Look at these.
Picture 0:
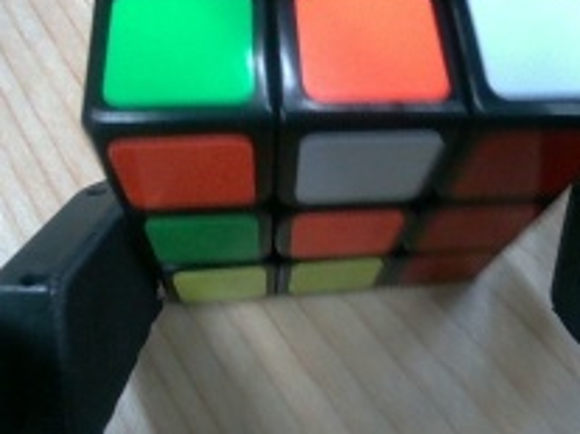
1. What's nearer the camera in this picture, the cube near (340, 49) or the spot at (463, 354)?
The cube near (340, 49) is in front.
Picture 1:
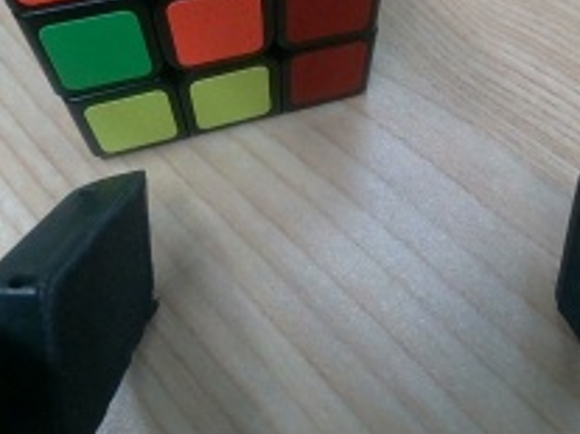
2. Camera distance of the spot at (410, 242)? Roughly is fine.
Its depth is about 11 centimetres.
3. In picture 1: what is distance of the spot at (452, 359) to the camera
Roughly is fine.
Somewhere near 10 centimetres.
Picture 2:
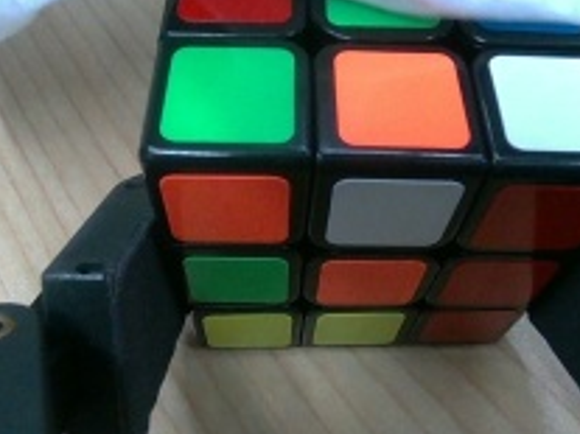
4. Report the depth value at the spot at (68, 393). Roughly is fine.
About 6 centimetres.
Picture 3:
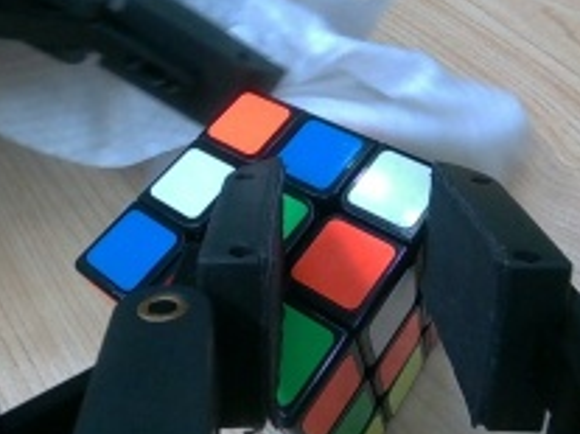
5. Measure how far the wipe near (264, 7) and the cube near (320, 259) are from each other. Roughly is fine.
Straight line: 8 centimetres.
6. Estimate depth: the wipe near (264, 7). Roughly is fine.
Close to 14 centimetres.
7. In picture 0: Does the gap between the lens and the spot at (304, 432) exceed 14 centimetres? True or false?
False
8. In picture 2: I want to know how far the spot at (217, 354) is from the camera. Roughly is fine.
11 centimetres or so.
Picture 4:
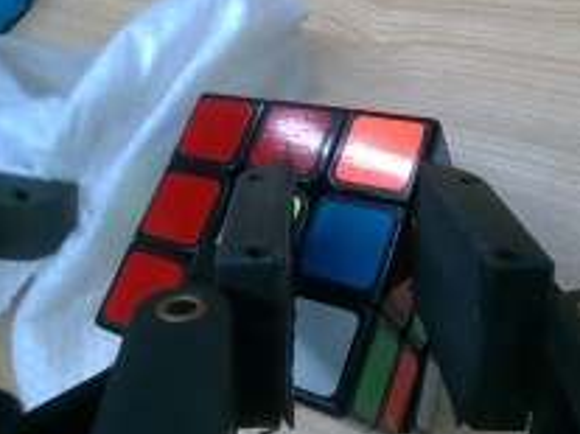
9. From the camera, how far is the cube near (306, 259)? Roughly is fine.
Looks like 10 centimetres.
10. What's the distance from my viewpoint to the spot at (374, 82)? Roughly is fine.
About 19 centimetres.
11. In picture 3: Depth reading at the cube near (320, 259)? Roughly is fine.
Depth: 9 centimetres.
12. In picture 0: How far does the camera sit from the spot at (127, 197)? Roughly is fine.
The camera is 6 centimetres from the spot at (127, 197).
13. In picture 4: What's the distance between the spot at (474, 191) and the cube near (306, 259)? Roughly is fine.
Looks like 3 centimetres.
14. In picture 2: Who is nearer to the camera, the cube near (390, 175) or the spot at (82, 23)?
The cube near (390, 175) is closest.
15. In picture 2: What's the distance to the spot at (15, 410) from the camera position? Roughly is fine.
Its depth is about 5 centimetres.
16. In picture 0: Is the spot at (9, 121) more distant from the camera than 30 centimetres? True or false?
False
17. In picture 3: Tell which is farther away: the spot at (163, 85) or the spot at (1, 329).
The spot at (1, 329) lies farther out.
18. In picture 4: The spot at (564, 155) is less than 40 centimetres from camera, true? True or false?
True
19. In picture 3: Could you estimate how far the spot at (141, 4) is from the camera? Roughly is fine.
About 13 centimetres from the camera.
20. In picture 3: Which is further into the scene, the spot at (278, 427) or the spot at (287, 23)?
The spot at (287, 23) is deeper.
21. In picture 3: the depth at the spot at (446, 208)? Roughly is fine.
The depth is 9 centimetres.
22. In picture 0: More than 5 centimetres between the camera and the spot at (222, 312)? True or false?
True
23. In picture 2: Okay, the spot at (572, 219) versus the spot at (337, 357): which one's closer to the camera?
The spot at (572, 219) is nearer.
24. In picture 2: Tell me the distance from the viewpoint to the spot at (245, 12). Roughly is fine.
Close to 7 centimetres.
